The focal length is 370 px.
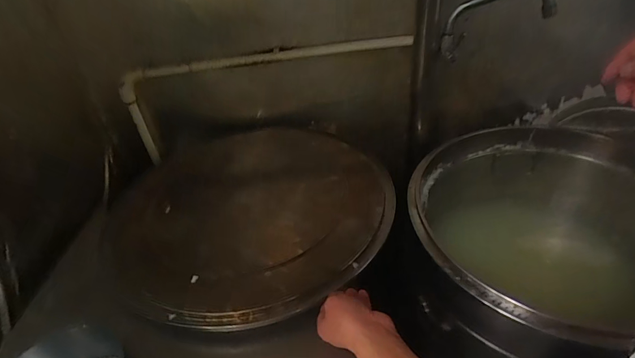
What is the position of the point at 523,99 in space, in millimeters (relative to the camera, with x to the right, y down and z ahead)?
(522, -201, 944)

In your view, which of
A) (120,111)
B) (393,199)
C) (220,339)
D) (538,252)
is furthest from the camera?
(120,111)

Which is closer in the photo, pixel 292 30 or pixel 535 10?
pixel 535 10

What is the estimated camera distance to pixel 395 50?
0.850m

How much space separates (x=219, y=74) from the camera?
0.844 metres

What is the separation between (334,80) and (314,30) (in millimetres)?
150

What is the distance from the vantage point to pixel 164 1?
0.852 metres

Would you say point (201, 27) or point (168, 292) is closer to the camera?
point (168, 292)

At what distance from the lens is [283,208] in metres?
0.669

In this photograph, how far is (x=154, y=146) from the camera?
91.5 cm

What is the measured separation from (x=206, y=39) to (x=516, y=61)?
0.761m

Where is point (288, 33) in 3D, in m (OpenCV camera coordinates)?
(-0.075, -0.372, 0.965)

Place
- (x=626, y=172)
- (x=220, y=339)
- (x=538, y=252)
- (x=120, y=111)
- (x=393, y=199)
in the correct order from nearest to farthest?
(x=220, y=339)
(x=393, y=199)
(x=626, y=172)
(x=538, y=252)
(x=120, y=111)

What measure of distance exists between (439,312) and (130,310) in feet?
1.687

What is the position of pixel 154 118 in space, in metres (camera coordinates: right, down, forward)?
(-0.375, -0.139, 0.865)

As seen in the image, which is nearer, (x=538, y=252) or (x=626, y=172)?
(x=626, y=172)

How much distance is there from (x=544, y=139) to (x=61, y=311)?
39.41 inches

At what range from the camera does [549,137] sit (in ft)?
2.758

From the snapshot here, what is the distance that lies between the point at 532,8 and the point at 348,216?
58.6cm

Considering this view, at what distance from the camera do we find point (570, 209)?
81.2cm

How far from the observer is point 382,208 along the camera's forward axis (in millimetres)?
635

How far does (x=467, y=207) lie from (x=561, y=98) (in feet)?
1.144

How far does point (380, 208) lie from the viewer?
63.5 cm
